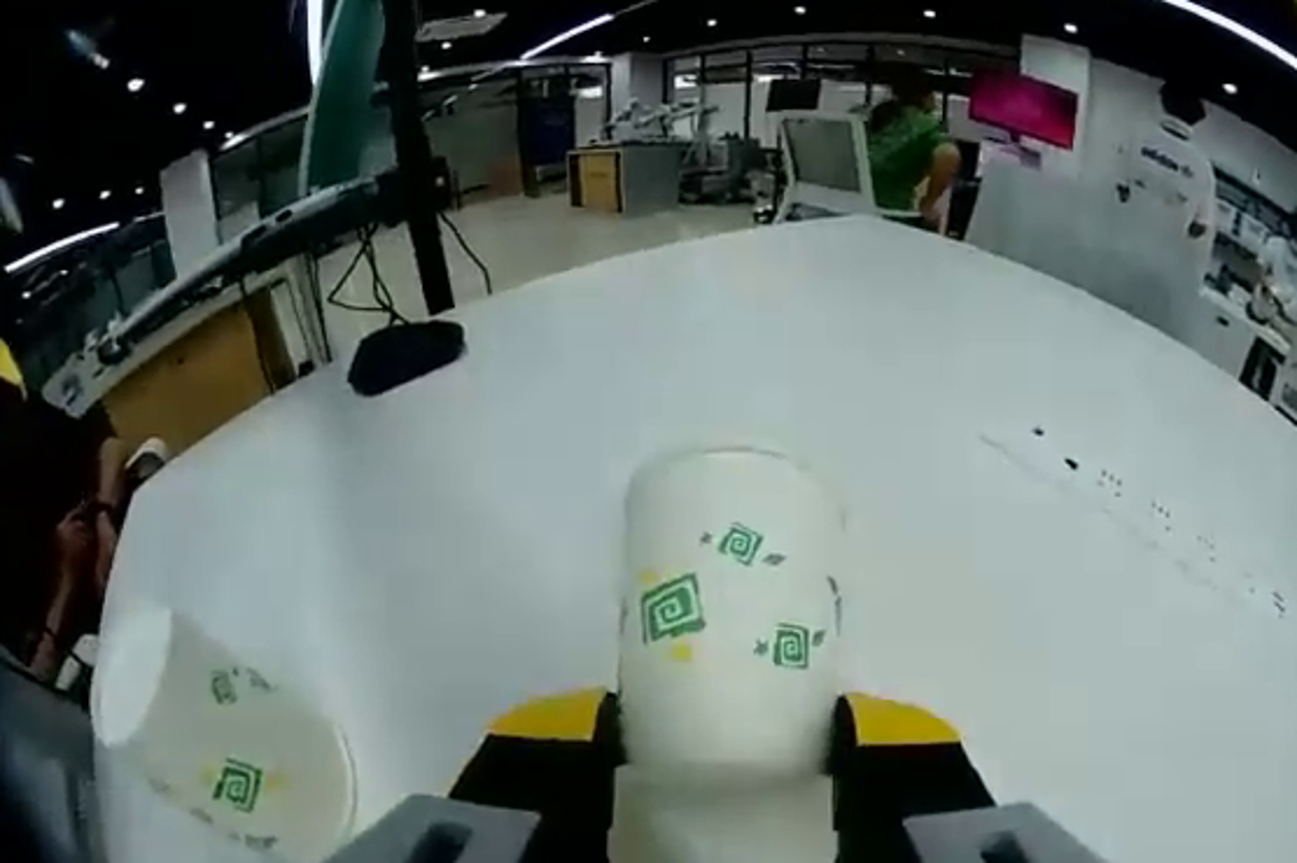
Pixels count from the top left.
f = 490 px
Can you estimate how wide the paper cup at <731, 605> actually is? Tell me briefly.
The true width of the paper cup at <731, 605> is 5.1 centimetres.
